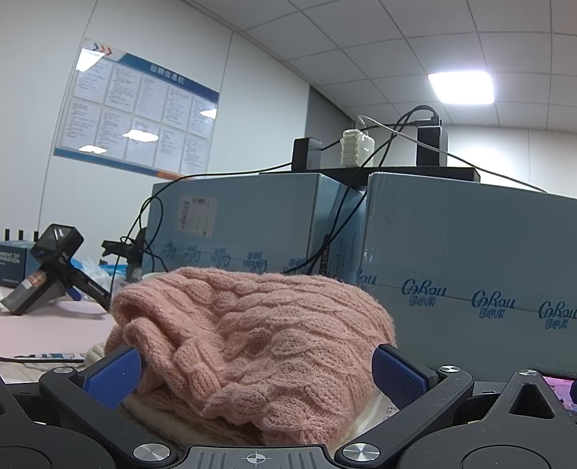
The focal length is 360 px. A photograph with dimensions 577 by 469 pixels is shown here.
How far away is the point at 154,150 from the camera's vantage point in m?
2.235

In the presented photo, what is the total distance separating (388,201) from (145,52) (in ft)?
7.514

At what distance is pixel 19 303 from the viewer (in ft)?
1.416

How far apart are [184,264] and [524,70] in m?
3.061

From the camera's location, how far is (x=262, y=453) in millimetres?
58

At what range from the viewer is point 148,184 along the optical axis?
2228 mm

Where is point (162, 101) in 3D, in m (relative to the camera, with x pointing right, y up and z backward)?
(-0.844, 0.926, -2.230)

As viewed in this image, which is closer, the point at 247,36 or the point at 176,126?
the point at 176,126

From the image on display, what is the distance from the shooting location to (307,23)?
245.8cm

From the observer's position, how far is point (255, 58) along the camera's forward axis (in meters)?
2.869

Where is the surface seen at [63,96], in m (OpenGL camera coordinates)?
(-1.283, 0.835, -1.672)

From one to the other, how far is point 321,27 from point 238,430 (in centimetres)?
290.3

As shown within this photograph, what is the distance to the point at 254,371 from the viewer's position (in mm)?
204

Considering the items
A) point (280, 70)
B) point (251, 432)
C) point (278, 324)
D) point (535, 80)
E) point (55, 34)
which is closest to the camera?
point (251, 432)

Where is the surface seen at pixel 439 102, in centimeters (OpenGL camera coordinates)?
(158.9, 138.5, -331.9)

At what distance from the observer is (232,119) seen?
2.752 meters

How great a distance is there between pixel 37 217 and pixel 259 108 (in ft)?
6.594

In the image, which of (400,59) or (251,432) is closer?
(251,432)

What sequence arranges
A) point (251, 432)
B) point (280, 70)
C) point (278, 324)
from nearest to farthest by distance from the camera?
point (251, 432), point (278, 324), point (280, 70)

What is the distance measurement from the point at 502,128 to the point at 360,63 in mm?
1798

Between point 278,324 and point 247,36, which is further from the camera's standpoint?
point 247,36

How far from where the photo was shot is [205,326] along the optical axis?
26.9cm

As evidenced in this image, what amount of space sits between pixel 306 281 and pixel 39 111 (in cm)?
204.8
